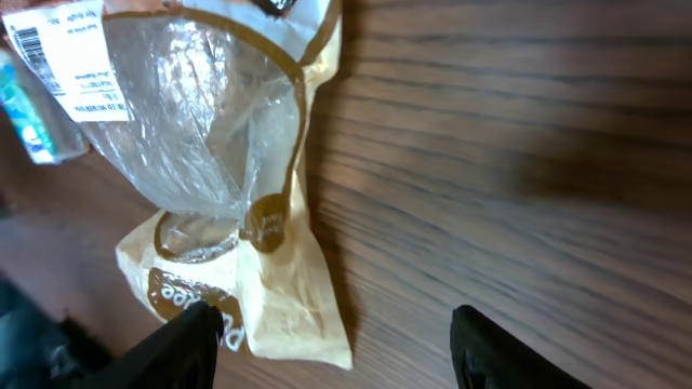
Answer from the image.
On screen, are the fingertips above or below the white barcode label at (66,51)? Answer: The fingertips appear below the white barcode label at (66,51) in the 2D image.
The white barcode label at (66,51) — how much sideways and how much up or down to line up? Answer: Shift 3.8 in to the left and 2.6 in up.
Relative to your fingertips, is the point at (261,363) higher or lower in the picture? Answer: In the picture, the point at (261,363) appears lower than the fingertips.
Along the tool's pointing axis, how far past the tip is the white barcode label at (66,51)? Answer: It's 2.2 in.
